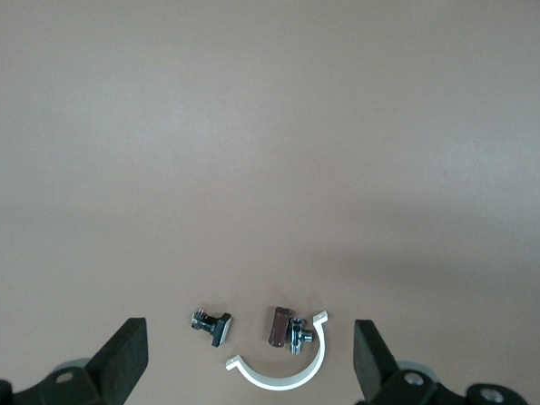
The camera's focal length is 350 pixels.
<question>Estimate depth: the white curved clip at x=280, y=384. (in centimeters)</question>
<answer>It's roughly 61.0 cm from the lens.</answer>
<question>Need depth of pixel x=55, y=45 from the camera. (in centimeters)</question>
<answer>About 58.2 cm.</answer>
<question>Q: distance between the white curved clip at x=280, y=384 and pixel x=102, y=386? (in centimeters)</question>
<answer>About 56.5 cm apart.</answer>
